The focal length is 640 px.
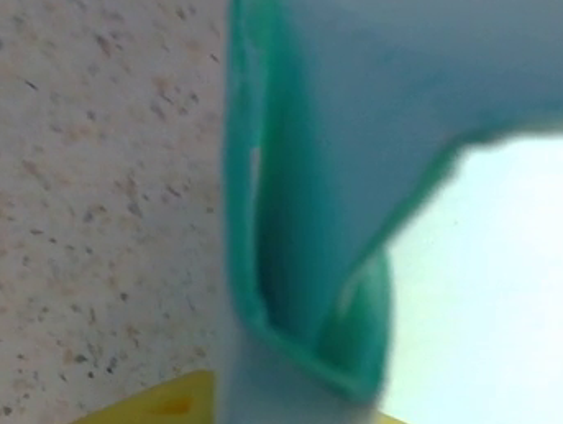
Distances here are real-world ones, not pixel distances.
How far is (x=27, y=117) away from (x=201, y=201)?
51mm

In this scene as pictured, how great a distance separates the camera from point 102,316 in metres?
0.163

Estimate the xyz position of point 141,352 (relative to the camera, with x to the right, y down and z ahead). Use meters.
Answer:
(-0.036, 0.036, 0.164)

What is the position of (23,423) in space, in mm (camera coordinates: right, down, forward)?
(-65, 53, 159)

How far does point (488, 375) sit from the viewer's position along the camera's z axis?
0.344 ft

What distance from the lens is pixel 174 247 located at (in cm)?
16.7

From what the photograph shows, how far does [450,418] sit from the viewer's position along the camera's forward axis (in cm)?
10.9

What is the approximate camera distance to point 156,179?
0.546 ft

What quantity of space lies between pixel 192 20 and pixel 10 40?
0.159 feet

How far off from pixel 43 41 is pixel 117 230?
54 millimetres

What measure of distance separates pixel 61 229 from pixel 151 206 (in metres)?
0.024

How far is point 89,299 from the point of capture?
163 millimetres

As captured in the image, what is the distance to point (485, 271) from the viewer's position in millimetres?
92

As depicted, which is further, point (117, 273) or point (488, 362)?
point (117, 273)

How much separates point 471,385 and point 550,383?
0.044 feet

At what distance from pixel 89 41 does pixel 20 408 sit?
0.096 metres

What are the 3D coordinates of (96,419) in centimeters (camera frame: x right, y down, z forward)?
(-2.2, 2.4, 7.5)

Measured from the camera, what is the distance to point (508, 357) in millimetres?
103

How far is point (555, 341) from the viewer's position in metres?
0.102

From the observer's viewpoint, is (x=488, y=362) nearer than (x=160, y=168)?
Yes
